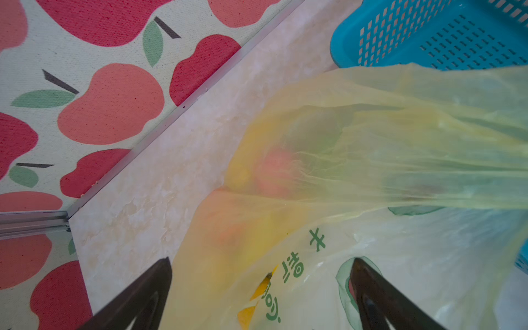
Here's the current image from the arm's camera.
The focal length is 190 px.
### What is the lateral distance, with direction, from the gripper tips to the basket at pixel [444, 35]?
right: 27.5 cm

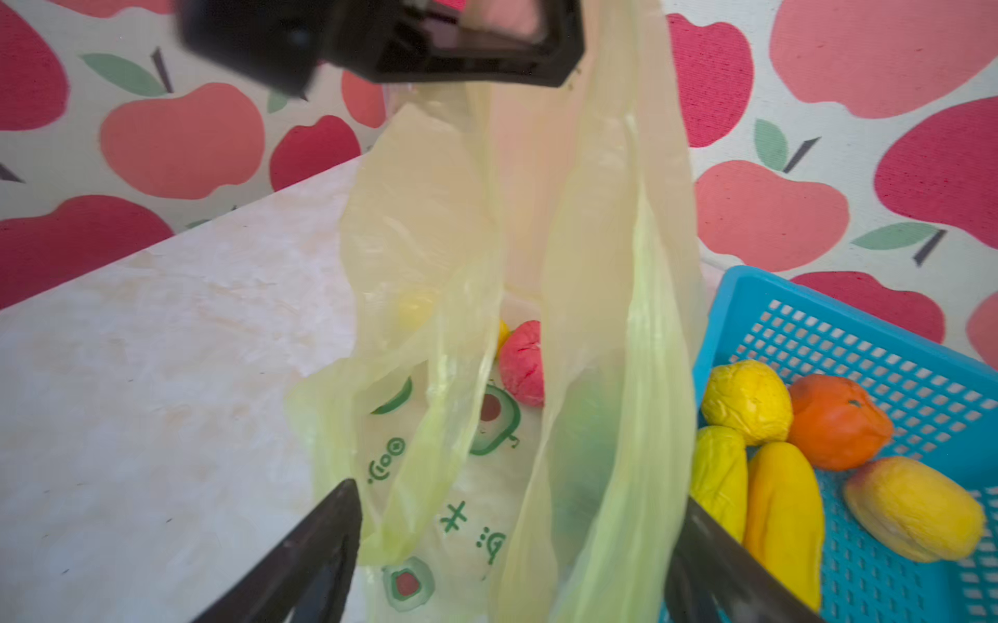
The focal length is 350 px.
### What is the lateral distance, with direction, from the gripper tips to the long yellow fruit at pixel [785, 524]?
right: 19.4 cm

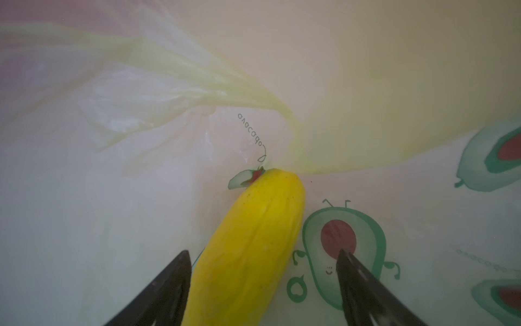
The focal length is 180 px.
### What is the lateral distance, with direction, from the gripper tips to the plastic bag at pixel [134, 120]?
left: 15.9 cm

